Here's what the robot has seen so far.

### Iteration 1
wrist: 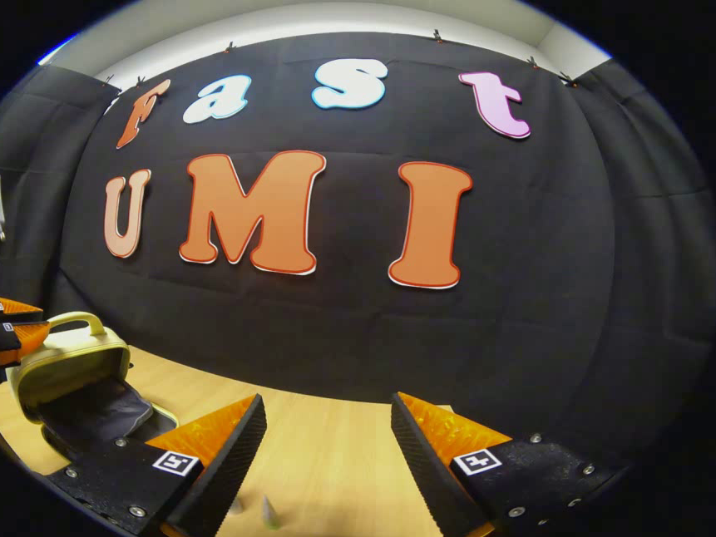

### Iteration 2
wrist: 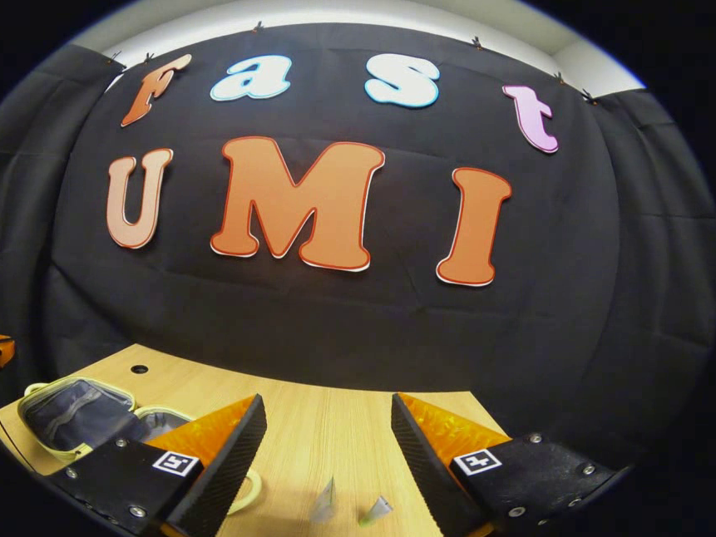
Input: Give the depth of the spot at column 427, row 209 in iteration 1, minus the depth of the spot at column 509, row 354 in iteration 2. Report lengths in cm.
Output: -9.2 centimeters
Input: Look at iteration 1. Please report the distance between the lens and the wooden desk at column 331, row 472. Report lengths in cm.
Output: 36.1 centimeters
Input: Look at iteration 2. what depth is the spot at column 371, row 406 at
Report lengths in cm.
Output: 60.8 centimeters
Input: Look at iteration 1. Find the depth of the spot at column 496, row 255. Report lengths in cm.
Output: 53.9 centimeters
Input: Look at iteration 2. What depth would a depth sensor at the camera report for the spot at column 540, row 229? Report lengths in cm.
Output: 55.8 centimeters
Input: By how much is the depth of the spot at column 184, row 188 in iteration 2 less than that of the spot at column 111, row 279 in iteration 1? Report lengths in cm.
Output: 8.8 centimeters
